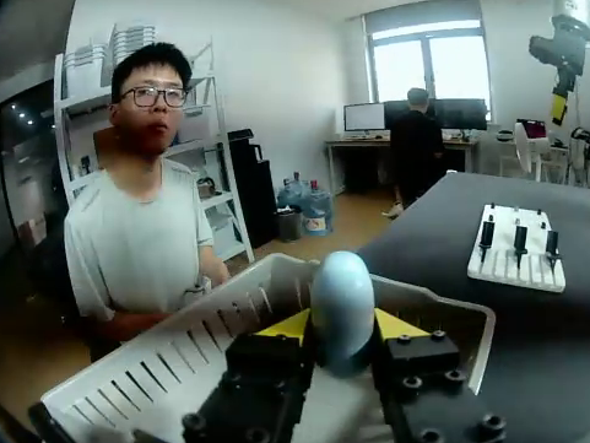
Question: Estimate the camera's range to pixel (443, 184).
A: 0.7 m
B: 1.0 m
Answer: A

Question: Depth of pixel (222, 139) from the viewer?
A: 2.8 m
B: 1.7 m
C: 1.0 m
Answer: B

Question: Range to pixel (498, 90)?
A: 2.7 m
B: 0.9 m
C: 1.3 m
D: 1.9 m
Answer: D

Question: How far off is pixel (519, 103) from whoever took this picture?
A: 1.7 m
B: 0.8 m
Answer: A

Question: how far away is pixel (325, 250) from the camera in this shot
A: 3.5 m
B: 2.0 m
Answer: B

